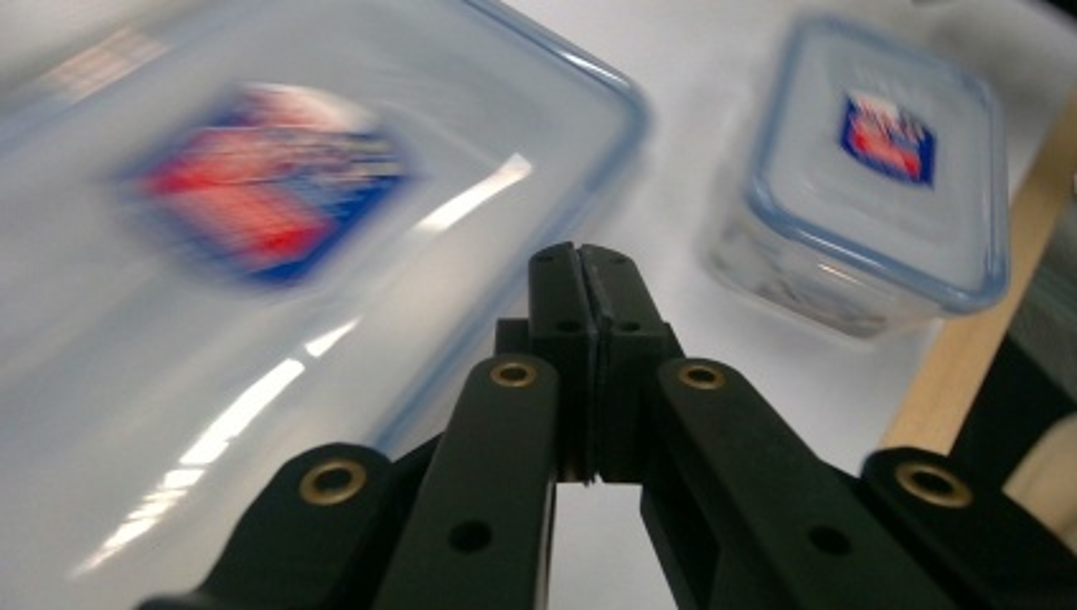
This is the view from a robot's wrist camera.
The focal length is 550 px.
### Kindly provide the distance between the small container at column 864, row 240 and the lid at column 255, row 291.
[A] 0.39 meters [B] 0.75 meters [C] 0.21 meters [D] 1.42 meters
[C]

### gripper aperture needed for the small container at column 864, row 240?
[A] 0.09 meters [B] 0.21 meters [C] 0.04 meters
[A]

